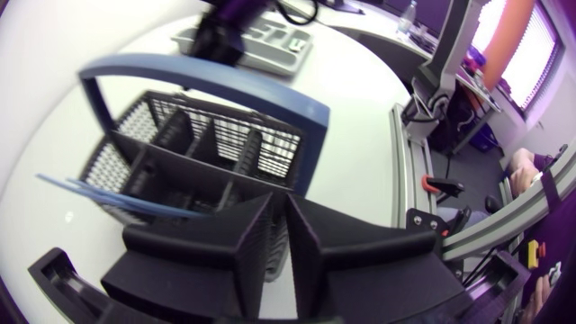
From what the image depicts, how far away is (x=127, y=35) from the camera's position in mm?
512

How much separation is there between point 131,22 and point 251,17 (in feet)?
2.267

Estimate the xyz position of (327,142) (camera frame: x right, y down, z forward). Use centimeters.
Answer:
(8.6, -0.8, 36.3)

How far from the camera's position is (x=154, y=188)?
0.201 meters

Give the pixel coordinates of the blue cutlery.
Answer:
[118, 198]

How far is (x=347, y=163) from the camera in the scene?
1.125ft

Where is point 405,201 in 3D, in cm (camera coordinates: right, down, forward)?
(19.9, 8.6, 27.1)

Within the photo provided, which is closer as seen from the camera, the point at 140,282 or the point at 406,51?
the point at 140,282

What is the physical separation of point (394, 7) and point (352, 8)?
1.264 feet

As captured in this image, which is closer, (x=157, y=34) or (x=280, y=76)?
(x=280, y=76)

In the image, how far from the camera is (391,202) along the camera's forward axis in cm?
30.6

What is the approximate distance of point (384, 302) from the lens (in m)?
0.027

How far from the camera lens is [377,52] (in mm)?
1762

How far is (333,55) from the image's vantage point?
0.595m

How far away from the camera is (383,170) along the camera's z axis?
34.5 cm

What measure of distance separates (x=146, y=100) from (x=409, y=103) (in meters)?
0.478

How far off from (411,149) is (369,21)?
3.859ft

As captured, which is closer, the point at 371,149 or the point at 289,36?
the point at 371,149
